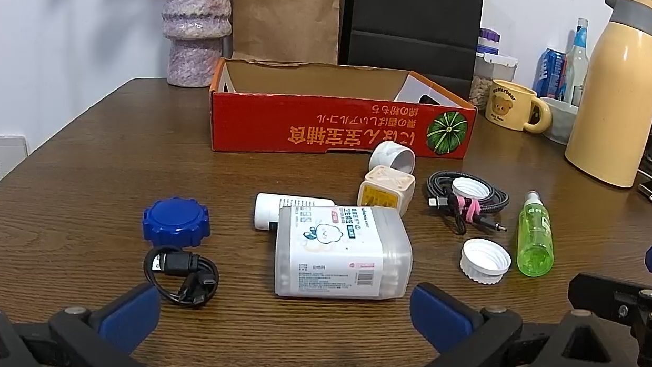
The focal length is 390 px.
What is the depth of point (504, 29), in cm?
73.3
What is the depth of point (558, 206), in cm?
37.9
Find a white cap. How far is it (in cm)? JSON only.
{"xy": [485, 259], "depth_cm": 26.3}
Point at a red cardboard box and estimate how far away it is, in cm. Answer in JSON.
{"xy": [263, 107], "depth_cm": 41.3}
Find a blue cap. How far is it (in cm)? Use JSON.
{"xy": [176, 221], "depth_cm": 27.9}
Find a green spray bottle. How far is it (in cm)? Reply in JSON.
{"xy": [535, 250], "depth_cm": 25.9}
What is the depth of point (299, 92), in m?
0.632
